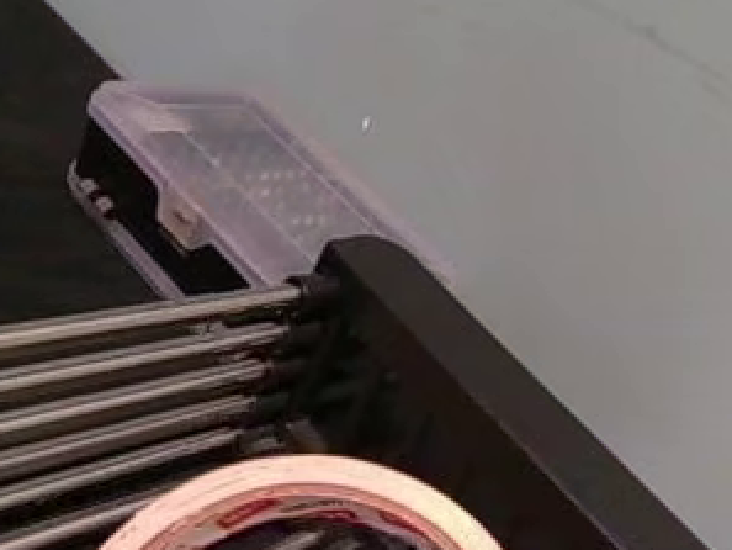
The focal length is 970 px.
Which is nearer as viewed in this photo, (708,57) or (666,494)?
(708,57)

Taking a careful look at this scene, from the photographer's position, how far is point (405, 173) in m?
0.445

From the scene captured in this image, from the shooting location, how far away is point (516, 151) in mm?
401

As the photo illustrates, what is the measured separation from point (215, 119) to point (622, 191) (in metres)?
0.194

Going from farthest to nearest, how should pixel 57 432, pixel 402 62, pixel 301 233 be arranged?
1. pixel 402 62
2. pixel 301 233
3. pixel 57 432

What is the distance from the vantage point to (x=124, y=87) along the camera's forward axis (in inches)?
17.77

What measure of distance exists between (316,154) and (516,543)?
0.813 ft

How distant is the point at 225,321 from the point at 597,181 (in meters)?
0.155

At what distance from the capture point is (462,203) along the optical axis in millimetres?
424

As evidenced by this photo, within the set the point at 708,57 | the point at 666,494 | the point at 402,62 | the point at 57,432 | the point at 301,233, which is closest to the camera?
the point at 57,432

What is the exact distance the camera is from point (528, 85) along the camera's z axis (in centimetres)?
39.3

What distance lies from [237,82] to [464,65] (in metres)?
0.150

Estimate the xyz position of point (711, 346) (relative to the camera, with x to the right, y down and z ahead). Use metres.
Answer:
(0.127, 0.026, 0.345)

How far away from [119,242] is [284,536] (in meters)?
0.168

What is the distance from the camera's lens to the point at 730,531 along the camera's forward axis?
1.133 ft

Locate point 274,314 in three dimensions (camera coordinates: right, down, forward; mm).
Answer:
(-28, 13, 319)

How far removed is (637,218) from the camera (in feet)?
1.190

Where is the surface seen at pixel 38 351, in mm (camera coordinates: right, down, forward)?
(-84, 20, 262)

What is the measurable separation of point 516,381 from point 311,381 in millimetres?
77

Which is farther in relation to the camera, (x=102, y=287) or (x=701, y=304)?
(x=102, y=287)

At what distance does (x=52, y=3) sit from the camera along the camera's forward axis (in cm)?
63.5

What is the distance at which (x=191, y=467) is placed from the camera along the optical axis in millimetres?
333

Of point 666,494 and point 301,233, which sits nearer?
point 666,494
